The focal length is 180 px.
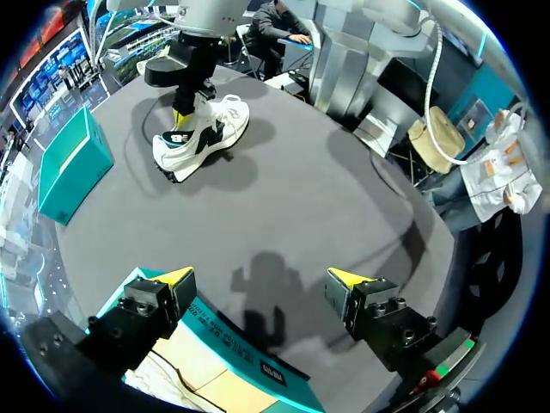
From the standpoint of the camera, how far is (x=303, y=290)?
332mm

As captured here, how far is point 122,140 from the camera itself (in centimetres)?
44.4

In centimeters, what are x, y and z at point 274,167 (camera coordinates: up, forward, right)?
(9.4, 43.4, 1.3)

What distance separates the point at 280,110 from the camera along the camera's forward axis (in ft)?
1.706

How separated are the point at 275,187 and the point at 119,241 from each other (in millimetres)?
413

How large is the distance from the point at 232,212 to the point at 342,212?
9.83 inches

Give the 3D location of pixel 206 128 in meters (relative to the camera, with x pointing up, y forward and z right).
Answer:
(0.172, 0.361, -0.139)

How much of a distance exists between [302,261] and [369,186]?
10.92 inches

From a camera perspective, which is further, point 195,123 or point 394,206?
point 394,206

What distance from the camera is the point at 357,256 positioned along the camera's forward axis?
364 mm

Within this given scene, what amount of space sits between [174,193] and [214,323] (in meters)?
0.298

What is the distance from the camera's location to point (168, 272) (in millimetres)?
320

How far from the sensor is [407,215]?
0.414m

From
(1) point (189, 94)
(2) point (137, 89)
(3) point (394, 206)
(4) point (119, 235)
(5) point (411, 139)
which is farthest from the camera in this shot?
(5) point (411, 139)

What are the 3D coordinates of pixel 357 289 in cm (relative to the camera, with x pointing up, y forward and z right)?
(-3.9, 7.2, 4.1)

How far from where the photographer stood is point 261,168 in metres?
0.430

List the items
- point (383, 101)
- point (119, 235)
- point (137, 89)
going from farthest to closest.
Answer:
point (383, 101)
point (137, 89)
point (119, 235)

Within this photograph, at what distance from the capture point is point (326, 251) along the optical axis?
36.5 centimetres

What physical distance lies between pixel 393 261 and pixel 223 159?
49.9 cm

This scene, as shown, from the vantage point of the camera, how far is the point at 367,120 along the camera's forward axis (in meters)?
0.889

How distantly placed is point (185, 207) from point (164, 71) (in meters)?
0.287

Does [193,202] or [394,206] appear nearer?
[193,202]
